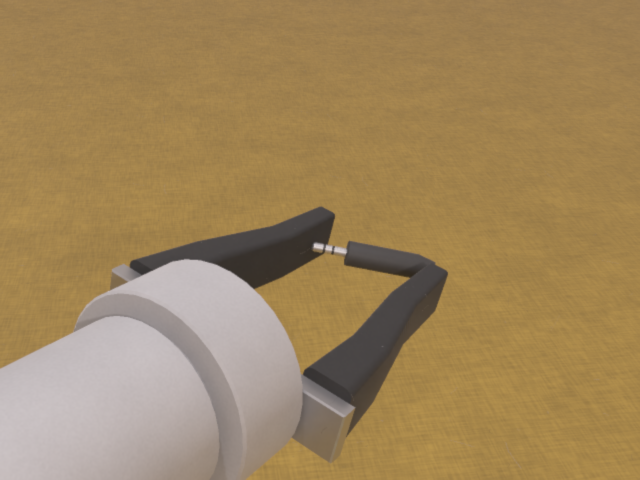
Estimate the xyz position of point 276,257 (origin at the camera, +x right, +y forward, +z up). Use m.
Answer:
(-0.016, 0.299, -0.006)

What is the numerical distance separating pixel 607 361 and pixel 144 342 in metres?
0.506

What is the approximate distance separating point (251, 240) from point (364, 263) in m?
0.050

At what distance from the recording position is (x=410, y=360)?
2.030ft

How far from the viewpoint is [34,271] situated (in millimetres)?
716

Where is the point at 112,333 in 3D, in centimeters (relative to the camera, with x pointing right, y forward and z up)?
(-5.2, 20.3, -2.3)

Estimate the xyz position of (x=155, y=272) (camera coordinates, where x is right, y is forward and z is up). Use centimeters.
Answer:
(-4.6, 22.8, -0.9)

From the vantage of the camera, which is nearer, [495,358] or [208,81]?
[495,358]

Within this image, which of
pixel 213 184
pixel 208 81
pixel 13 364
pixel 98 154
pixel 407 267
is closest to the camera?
pixel 13 364

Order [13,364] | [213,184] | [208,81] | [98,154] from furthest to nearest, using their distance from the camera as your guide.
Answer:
[208,81] > [98,154] > [213,184] > [13,364]

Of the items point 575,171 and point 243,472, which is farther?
point 575,171

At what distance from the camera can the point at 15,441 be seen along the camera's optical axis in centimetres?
16.7

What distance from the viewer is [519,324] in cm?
66.8

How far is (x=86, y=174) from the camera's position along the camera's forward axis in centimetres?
90.5

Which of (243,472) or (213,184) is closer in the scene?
(243,472)

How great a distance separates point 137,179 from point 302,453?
0.466 m

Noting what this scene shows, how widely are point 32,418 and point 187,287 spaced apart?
5.7 centimetres

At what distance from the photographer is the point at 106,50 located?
4.449 feet

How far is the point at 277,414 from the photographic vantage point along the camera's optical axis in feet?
0.710

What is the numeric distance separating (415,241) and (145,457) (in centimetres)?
62.2

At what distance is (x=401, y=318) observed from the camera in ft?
0.876

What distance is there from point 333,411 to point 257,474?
1.002ft

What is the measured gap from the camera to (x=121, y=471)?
179 mm
